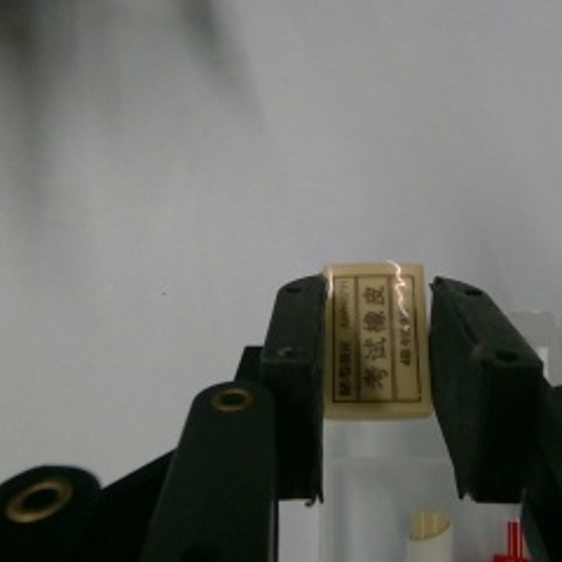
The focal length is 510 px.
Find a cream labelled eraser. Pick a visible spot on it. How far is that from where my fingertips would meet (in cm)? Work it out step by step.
Where the fingertips would meet: pixel (367, 310), depth: about 11.2 cm
Cream labelled eraser: pixel (378, 373), depth: about 8.5 cm
Ahead = object depth - fingertip depth = 8.5 - 11.2 = -2.7 cm
Right of the fingertips: about 0.0 cm
Down from the fingertips: about 0.9 cm
Total distance = sqrt(ahead^2 + right^2 + down^2) = sqrt((-2.7)^2 + 0.0^2 + 0.9^2) = 2.8 cm
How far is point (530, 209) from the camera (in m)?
0.190
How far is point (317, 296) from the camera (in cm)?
8.7
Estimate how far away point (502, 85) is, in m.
0.214
